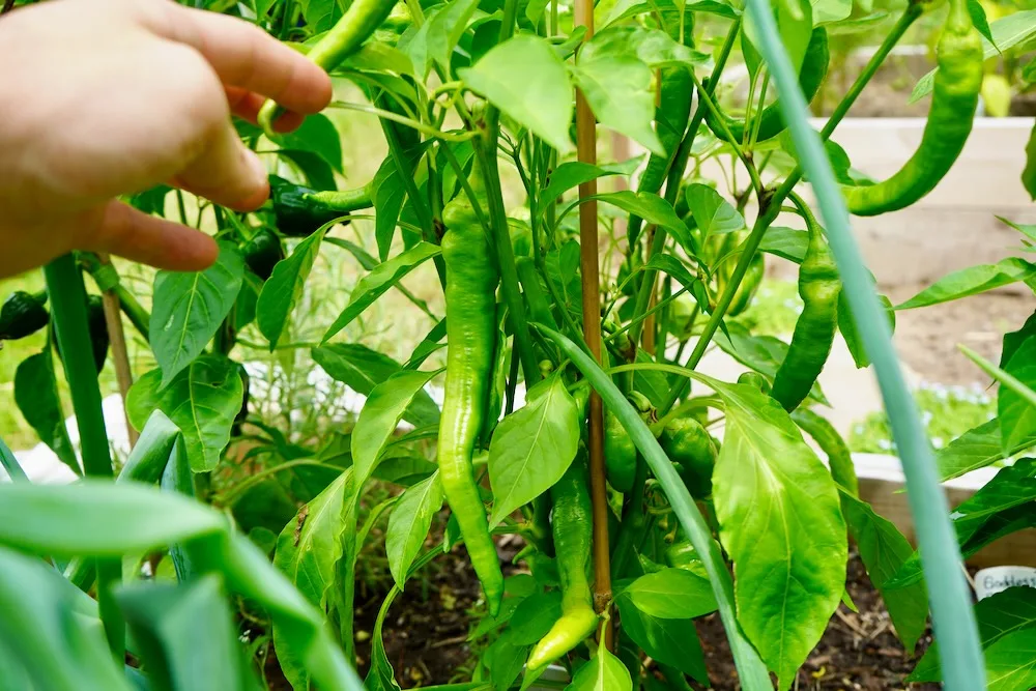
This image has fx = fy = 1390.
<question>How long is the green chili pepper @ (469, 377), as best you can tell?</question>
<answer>Around 193 millimetres long.</answer>
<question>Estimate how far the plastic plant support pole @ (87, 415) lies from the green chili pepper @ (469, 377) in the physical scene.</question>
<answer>Around 167 millimetres, point to point.</answer>
